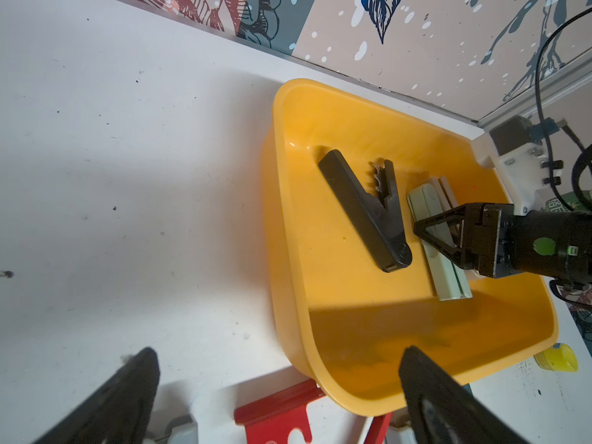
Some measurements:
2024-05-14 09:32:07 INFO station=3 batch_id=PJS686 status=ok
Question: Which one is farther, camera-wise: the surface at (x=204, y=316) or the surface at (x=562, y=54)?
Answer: The surface at (x=562, y=54).

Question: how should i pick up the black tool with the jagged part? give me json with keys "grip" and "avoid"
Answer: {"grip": "the long smooth black handle", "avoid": "the jagged metal part"}

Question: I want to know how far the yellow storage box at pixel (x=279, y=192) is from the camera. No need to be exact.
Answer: About 0.17 m.

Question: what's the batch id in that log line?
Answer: the batch id is PJS686.

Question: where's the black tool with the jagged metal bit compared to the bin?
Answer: it's lying inside the yellow-orange bin.

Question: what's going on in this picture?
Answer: a black robot gripper is reaching into a yellow-orange bin on a white table, where there's a black folding tool and a pale green item.

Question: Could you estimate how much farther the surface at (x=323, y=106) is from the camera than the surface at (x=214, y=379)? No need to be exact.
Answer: About 0.07 m.

